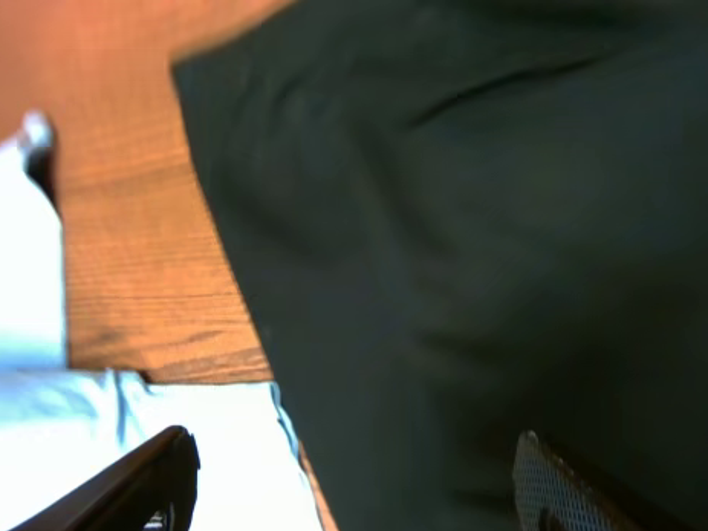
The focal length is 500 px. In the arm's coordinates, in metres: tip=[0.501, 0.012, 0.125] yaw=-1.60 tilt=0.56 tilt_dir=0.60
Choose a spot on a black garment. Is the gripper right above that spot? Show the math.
Black garment: at (523, 182)
Where the gripper would land: (458, 357)
Gap right in the image ≈ 0.027 m
Gap up in the image ≈ 0.076 m
Image right, in the arm's axes = (cos(yaw), sin(yaw)) = (cos(-1.60), sin(-1.60)) = (-0.029, -1.000)
Image up, in the arm's axes = (-sin(yaw), cos(yaw)) = (1.000, -0.029)
Move = gap right · image right + gap up · image up = 0.027 · (-0.029, -1.000) + 0.076 · (1.000, -0.029) = (0.075, -0.029) m
New position = tip + move = (0.501, 0.012) + (0.075, -0.029) = (0.576, -0.017) m
Distance to move = √(0.075² + (-0.029)²) = 0.080 m
Lined up (within 0.02 m)? 0.080 ≥ 0.02, so no
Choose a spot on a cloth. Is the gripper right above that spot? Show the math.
Cloth: at (11, 435)
Where the gripper would land: (458, 357)
Gap right in the image ≈ -0.224 m
Gap up in the image ≈ -0.048 m
Image right, in the arm's axes = (cos(yaw), sin(yaw)) = (cos(-1.60), sin(-1.60)) = (-0.029, -1.000)
Image up, in the arm's axes = (-sin(yaw), cos(yaw)) = (1.000, -0.029)
Move = gap right · image right + gap up · image up = -0.224 · (-0.029, -1.000) + (-0.048) · (1.000, -0.029) = (-0.042, 0.225) m
New position = tip + move = (0.501, 0.012) + (-0.042, 0.225) = (0.459, 0.237) m
Distance to move = √((-0.042)² + 0.225²) = 0.229 m
Lined up (within 0.02 m)? 0.229 ≥ 0.02, so no
